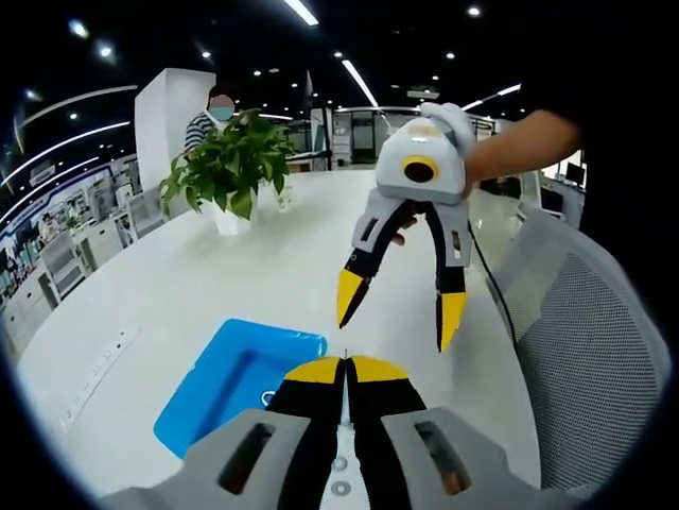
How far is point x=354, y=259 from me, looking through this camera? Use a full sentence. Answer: The distance from the camera to point x=354, y=259 is 8 inches.
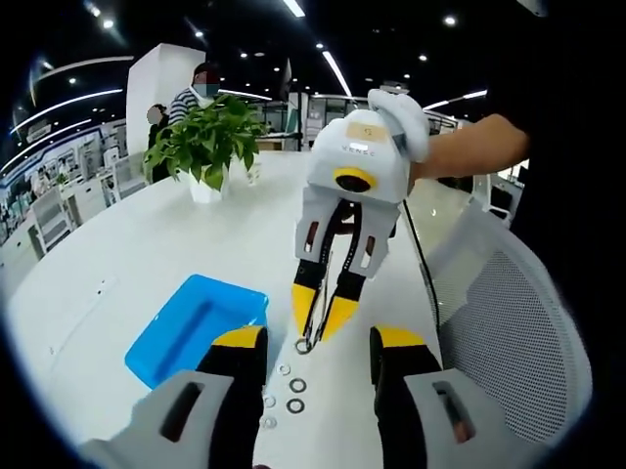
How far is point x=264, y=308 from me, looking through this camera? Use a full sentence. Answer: The distance from the camera to point x=264, y=308 is 9 inches.
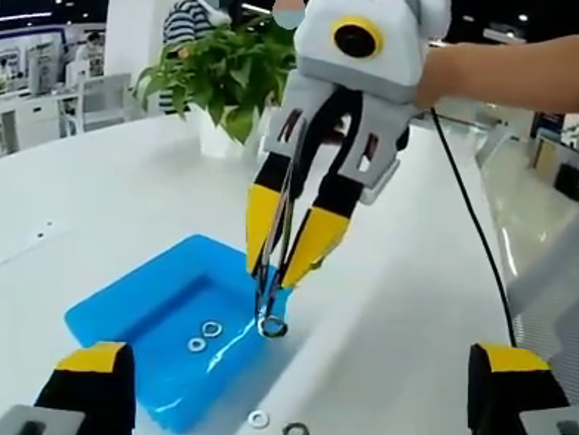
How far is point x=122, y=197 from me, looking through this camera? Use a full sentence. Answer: The distance from the camera to point x=122, y=197 is 19 inches.
